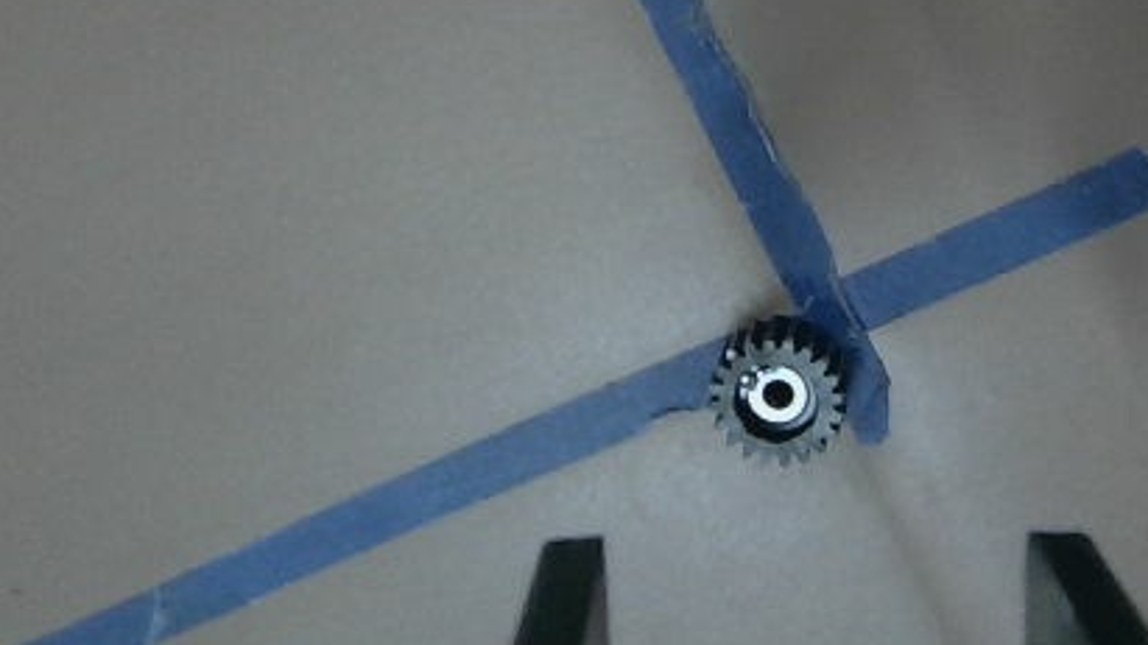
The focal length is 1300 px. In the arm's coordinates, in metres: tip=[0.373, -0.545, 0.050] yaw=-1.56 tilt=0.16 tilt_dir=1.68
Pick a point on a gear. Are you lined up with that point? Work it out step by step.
Gear: at (777, 397)
Where the gripper would land: (843, 445)
Error right in the image: about -0.010 m
Error up in the image: about 0.010 m
Image right, in the arm's axes = (cos(yaw), sin(yaw)) = (cos(-1.56), sin(-1.56)) = (0.011, -1.000)
Image up, in the arm's axes = (-sin(yaw), cos(yaw)) = (1.000, 0.011)
Move = error right * image right + error up * image up = -0.010 * (0.011, -1.000) + 0.010 * (1.000, 0.011) = (0.010, 0.010) m
Target = tip + move = (0.373, -0.545) + (0.010, 0.010) = (0.383, -0.535) m
Length of the move = sqrt(0.010^2 + 0.010^2) = 0.014 m
Lined up (within 0.02 m)? 0.014 < 0.02, so yes
